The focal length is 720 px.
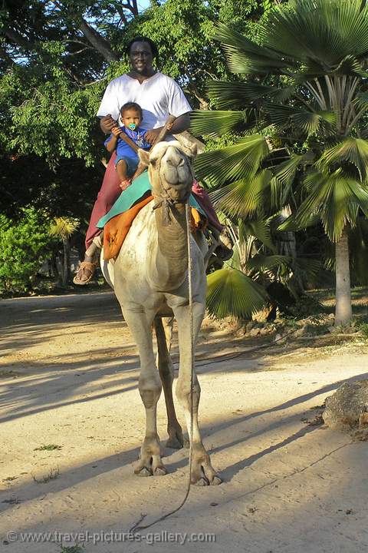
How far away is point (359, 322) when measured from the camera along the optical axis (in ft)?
46.2

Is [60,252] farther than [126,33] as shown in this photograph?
Yes

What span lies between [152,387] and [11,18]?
14868 mm

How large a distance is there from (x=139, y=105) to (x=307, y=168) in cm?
845

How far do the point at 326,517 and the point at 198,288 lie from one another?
182 cm

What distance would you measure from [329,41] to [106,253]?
25.8 ft

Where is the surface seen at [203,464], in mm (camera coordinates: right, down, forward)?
(138, 1325, 5113)

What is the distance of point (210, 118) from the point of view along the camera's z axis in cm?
1316

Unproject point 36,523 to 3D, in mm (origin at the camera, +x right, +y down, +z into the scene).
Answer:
(-905, 1511, 4434)

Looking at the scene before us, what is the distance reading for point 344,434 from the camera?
610 centimetres

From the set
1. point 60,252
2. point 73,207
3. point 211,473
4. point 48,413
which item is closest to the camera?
point 211,473

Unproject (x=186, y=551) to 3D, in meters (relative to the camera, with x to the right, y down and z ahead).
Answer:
(0.01, 1.50, 3.95)

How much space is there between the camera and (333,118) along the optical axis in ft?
40.8

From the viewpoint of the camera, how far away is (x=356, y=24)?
38.9ft

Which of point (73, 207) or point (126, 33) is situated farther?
point (73, 207)

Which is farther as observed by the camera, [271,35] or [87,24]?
[87,24]

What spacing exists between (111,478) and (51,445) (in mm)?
1154

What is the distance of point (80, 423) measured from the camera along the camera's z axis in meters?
7.16

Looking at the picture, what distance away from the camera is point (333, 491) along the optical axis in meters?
4.78

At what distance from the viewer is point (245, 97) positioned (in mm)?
13000

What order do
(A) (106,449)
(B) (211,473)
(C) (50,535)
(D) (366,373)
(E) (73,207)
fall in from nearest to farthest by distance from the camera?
(C) (50,535), (B) (211,473), (A) (106,449), (D) (366,373), (E) (73,207)

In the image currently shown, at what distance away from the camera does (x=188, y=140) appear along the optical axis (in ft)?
15.7

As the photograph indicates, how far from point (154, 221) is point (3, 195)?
1745cm
